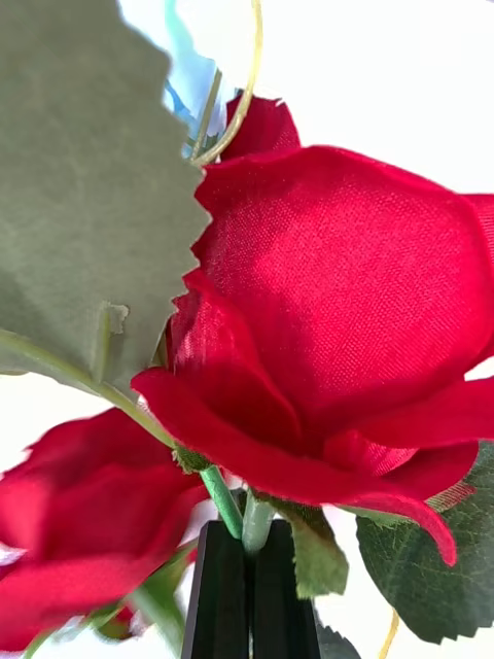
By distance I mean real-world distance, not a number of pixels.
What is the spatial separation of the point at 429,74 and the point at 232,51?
6.5 centimetres

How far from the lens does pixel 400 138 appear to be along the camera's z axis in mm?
127

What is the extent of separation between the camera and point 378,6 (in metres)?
0.121

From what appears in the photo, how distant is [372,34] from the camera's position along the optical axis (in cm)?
12.3

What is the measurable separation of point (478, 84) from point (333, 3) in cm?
5.1

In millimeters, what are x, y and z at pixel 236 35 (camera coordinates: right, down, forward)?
(-2, -100, 135)

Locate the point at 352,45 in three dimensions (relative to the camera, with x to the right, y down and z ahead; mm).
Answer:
(35, -89, 125)

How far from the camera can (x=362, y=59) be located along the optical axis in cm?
12.5

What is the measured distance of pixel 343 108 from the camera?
0.427 feet

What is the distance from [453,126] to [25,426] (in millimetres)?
229

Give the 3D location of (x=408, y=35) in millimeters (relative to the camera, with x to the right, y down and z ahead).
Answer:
(50, -89, 120)

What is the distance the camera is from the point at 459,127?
0.400 feet

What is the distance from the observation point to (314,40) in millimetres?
128

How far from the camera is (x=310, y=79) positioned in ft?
0.431

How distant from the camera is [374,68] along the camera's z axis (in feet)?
0.409

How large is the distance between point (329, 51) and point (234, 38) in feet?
0.110

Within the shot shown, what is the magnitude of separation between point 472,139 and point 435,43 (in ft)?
0.098

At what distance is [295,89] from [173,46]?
49 mm
